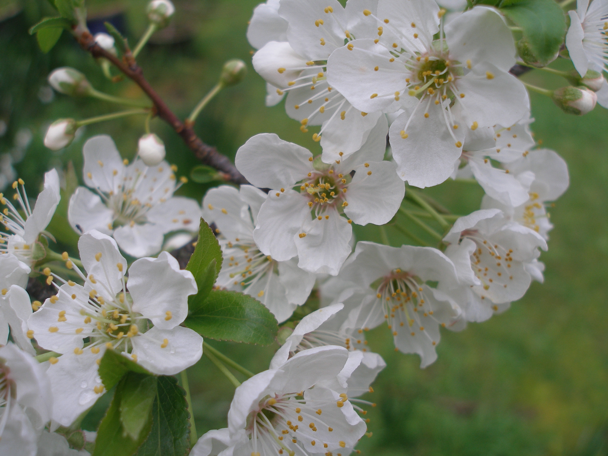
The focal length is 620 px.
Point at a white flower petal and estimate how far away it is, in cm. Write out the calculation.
Pixel: (161, 290)
Edge pixels: (148, 258), (175, 326)
Span in the image = sqrt((175 - 148)**2 + (326 - 258)**2) = 73 px
True span ~ 1.0 cm
Distance = focal length * true span / span in the image = 620 * 1.0 / 73 = 8.5 cm
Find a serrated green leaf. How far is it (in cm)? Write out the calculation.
Pixel: (233, 319)
Edge pixels: (188, 314), (277, 326)
Span in the image = sqrt((277 - 188)**2 + (326 - 314)**2) = 90 px
True span ~ 1.3 cm
Distance = focal length * true span / span in the image = 620 * 1.3 / 90 = 9.0 cm
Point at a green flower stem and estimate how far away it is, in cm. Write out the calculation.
Pixel: (190, 407)
Edge pixels: (183, 370), (193, 446)
Span in the image = sqrt((193 - 183)**2 + (446 - 370)**2) = 77 px
True span ~ 1.2 cm
Distance = focal length * true span / span in the image = 620 * 1.2 / 77 = 9.7 cm
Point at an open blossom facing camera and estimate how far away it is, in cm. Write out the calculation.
Pixel: (114, 321)
Edge pixels: (48, 374), (182, 270)
Span in the image = sqrt((182 - 48)**2 + (374 - 270)**2) = 170 px
True span ~ 2.4 cm
Distance = focal length * true span / span in the image = 620 * 2.4 / 170 = 8.8 cm
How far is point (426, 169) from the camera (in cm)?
9.2
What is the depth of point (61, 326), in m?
0.089
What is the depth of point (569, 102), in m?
0.102
